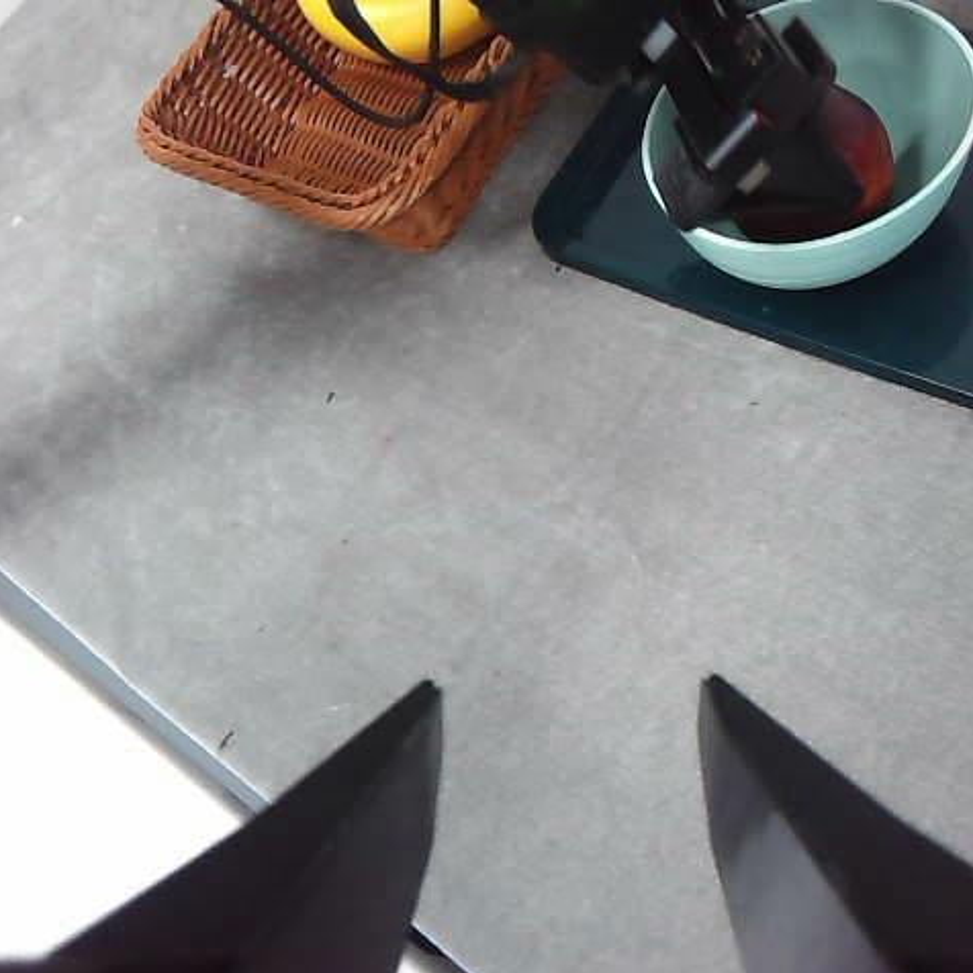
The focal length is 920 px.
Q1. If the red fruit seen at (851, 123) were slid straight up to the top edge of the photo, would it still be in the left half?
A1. No.

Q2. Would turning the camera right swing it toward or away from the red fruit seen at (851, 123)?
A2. Toward.

